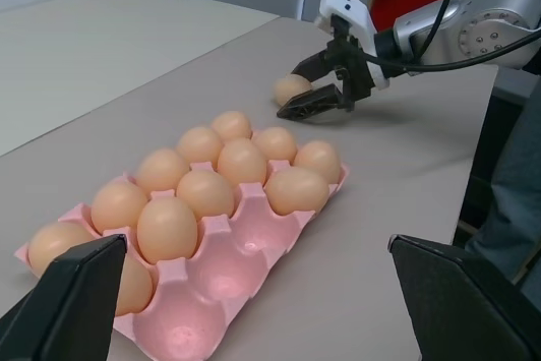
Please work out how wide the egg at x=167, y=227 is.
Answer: About 4 cm across.
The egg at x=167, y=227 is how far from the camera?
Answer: 24 cm.
